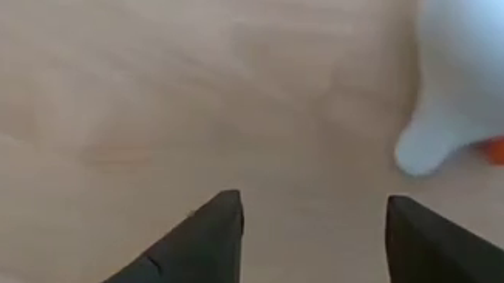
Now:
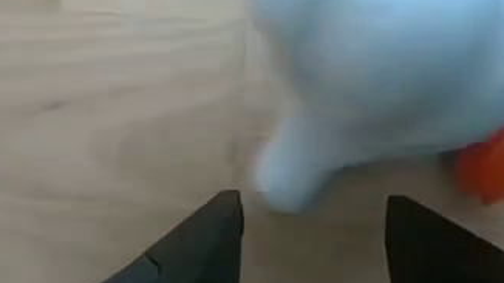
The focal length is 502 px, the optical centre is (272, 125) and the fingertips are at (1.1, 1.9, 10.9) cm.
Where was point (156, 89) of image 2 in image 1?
[297, 10]
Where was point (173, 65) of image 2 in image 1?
out of view
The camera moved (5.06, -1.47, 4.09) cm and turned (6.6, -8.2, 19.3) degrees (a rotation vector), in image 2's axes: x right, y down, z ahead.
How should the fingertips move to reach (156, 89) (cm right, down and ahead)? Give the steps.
Same point in image 1: (297, 10)
Lens distortion: small
Without the rotation = (297, 10) rotated by (-6.6, 8.2, -19.3) degrees = (338, 54)
Parallax in x = 338 - 156 = 182 px
Pixels from centre = 338 - 272 = 66 px
Depth = (focal length × move right - pixels from centre × move ahead) / parallax = (502 × 5.06 - 66 × 4.09) / 182 = (2540.12 - 269.94) / 182 = 2270.18 / 182 = 12.5 cm
Right of the camera = (x - centre x) × depth / focal length = (156 - 272) × 12.5 / 502 = -2.9 cm
Down from the camera = (y - centre y) × depth / focal length = (89 - 125) × 12.5 / 502 = -0.9 cm
From the fingertips = (right, down, depth) - fingertips = (-2.9, -0.9, 12.5) - (1.1, 1.9, 10.9) = (-4.0, -2.8, 1.6) cm
Is that point where the fingertips would close? no
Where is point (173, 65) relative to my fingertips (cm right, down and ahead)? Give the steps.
Same point in image 1: out of view, so can't triangulate
Estimated depth ≈ 12.4 cm
Right of the camera = (x - centre x) × depth / focal length = (173 - 272) × 12.4 / 502 = -2.4 cm
Down from the camera = (y - centre y) × depth / focal length = (65 - 125) × 12.4 / 502 = -1.5 cm
From the fingertips = (right, down, depth) - fingertips = (-2.4, -1.5, 12.4) - (1.1, 1.9, 10.9) = (-3.5, -3.4, 1.5) cm
Is that point where the fingertips would close? no
